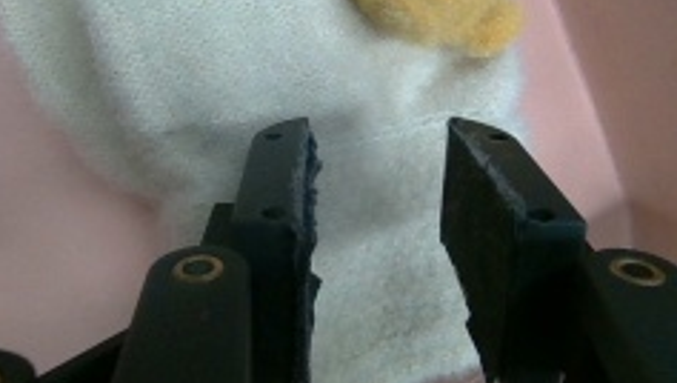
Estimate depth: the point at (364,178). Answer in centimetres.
Maybe 10.9 centimetres.

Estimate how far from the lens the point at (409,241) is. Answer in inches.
I'd estimate 4.5 inches.

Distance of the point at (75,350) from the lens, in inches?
5.6 inches from the camera.

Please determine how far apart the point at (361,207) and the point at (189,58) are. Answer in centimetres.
approx 3.9 centimetres

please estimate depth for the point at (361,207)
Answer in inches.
Looks like 4.3 inches.

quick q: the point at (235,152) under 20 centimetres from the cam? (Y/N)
Y

